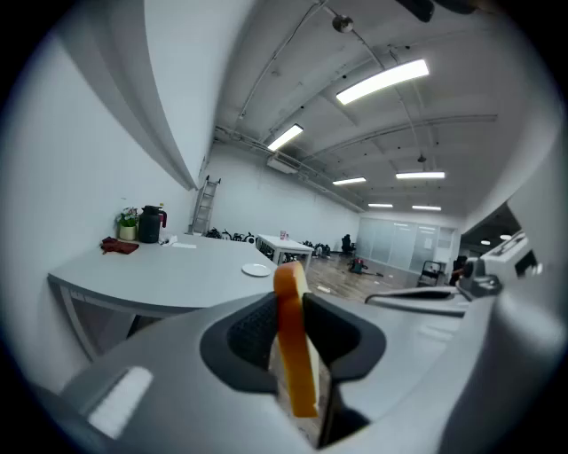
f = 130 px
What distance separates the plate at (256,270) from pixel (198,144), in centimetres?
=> Around 205.1 cm.
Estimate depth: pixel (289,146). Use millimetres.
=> Its depth is about 3610 mm.
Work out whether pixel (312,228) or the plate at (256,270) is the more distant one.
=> Probably pixel (312,228).
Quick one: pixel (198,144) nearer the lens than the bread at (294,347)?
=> No.
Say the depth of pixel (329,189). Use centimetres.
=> It's roughly 534.8 cm from the lens.
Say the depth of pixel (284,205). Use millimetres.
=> Around 4608 mm.
